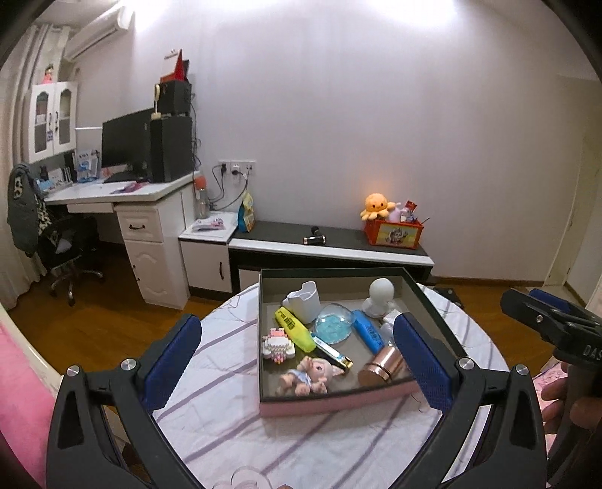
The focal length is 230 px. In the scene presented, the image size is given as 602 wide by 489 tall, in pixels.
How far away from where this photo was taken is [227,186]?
4.570ft

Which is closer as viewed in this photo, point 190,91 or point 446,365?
point 446,365

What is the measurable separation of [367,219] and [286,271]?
0.998m

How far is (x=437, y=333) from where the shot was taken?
0.300 meters

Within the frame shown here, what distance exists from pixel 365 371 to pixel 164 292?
1.266 metres

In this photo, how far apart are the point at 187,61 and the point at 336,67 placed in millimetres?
877

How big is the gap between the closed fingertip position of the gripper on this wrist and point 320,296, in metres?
0.283

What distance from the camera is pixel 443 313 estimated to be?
1.235ft

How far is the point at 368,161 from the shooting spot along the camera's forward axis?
4.230ft

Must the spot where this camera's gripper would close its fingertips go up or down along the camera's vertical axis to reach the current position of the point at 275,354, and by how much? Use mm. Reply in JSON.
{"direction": "down", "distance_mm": 103}

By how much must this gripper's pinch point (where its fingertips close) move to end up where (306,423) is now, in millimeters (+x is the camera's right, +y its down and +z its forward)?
(13, 168, 80)

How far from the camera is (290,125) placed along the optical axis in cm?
122.3

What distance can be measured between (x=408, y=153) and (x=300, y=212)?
0.796 m

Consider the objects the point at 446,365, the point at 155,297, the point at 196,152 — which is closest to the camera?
the point at 446,365

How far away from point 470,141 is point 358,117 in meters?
0.836

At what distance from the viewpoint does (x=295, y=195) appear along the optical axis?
141.7cm

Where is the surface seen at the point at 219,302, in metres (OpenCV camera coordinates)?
(-0.476, 0.343, 1.369)

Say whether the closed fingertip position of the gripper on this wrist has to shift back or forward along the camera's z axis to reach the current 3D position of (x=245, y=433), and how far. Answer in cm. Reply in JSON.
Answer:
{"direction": "forward", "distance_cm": 6.1}

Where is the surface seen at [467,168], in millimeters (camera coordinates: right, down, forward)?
(1197, -551, 1224)

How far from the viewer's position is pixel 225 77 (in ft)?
3.545

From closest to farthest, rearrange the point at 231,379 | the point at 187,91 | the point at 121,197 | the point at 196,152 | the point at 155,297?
the point at 231,379
the point at 121,197
the point at 187,91
the point at 155,297
the point at 196,152

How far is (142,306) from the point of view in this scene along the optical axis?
1212 millimetres

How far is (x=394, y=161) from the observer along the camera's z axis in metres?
1.274

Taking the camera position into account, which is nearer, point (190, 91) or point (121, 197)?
point (121, 197)

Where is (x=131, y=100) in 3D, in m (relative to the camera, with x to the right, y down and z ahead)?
(-1.196, -1.065, 1.112)

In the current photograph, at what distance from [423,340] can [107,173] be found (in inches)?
81.85

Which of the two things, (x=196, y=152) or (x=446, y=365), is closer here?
(x=446, y=365)
